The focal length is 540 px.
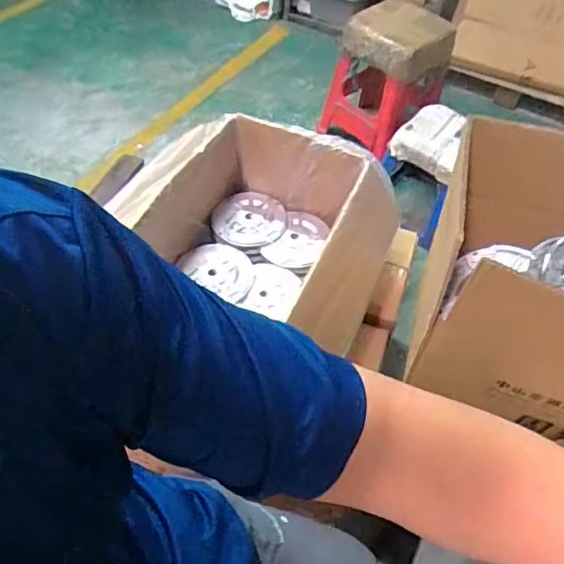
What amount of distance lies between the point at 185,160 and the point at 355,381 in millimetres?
639

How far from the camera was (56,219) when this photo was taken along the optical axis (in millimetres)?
241

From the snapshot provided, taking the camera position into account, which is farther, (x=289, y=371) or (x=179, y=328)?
(x=289, y=371)

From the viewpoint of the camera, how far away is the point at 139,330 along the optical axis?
10.07 inches

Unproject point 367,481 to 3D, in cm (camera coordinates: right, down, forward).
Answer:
(5.1, 11.9, 32.5)

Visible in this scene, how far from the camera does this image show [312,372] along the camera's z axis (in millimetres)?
311

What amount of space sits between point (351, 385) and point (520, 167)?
547 mm

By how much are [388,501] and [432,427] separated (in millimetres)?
54

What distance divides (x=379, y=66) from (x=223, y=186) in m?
1.077

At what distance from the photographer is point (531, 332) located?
22.65 inches

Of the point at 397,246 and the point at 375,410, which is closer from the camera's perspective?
the point at 375,410

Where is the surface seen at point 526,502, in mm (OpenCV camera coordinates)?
(136, 122, 302)

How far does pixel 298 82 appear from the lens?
7.722 ft

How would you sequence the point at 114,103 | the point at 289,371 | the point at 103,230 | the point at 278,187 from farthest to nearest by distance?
the point at 114,103
the point at 278,187
the point at 289,371
the point at 103,230

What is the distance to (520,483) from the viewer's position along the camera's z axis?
0.301m

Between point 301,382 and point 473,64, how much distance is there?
2.307 m

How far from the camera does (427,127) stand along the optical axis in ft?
5.565

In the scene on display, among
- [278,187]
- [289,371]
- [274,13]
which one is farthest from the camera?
[274,13]

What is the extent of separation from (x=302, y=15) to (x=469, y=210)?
7.374 feet

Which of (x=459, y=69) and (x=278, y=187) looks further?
(x=459, y=69)

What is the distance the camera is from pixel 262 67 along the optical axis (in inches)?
91.49

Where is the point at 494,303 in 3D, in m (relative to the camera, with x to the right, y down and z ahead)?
(0.222, 0.022, 0.568)

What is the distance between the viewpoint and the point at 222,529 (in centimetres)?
56.7
